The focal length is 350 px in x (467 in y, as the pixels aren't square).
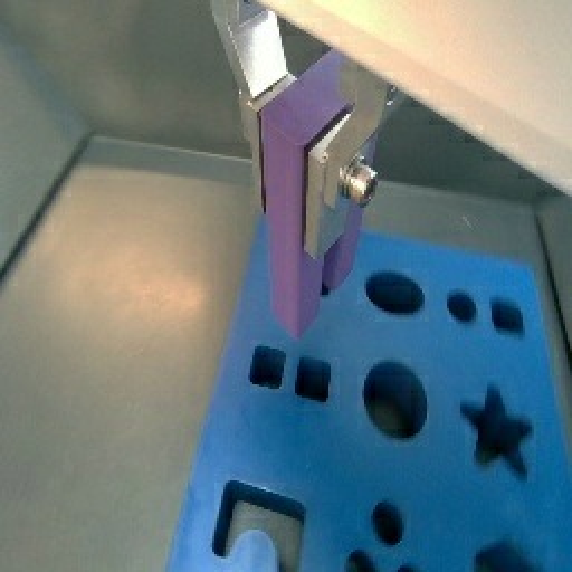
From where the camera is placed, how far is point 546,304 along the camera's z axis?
32.5cm

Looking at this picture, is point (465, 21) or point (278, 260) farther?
point (278, 260)

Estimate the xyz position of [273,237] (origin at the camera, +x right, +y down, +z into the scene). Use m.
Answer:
(-0.003, -0.016, 0.153)

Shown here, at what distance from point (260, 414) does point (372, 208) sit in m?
0.227

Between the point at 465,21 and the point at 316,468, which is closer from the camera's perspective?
the point at 465,21

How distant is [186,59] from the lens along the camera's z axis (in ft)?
1.204

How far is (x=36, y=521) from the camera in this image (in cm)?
25.1

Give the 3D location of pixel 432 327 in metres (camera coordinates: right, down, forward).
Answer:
(0.114, 0.023, 0.260)

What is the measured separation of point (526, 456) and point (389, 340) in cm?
9.8

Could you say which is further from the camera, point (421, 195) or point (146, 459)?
point (421, 195)

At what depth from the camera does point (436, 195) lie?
39.0cm

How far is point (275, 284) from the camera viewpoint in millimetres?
177

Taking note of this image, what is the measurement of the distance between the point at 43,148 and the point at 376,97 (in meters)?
0.440

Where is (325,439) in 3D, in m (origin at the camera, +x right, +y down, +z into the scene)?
(0.030, 0.075, 0.226)

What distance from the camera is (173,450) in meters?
0.272

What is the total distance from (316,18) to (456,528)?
216 mm

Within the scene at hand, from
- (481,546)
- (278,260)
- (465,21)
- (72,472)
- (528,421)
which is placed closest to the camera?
(465,21)

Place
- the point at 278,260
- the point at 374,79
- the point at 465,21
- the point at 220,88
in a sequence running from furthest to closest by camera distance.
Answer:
the point at 220,88 > the point at 278,260 > the point at 374,79 > the point at 465,21

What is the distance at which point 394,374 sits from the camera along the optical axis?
0.256 metres

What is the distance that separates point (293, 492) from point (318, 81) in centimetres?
17.3

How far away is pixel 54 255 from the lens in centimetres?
36.1

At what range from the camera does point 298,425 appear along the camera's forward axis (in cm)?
23.0

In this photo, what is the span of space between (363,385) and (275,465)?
2.85 inches
